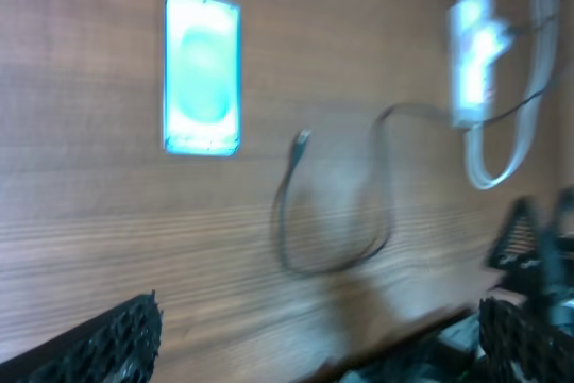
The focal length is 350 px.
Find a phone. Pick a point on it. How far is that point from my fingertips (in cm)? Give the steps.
Where the fingertips would meet: pixel (323, 314), depth ≈ 9.5 cm
Phone: pixel (200, 122), depth ≈ 34.1 cm
Forward = object depth − fingertip depth = 34.1 − 9.5 = 24.6 cm
Right of the fingertips ≈ -12.5 cm
Down from the fingertips ≈ -10.3 cm
Distance = √(forward² + right² + down²) = √(24.6² + (-12.5)² + (-10.3)²) = 29.5 cm
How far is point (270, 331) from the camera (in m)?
0.39
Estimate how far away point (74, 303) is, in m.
0.29
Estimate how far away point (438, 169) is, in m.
0.55
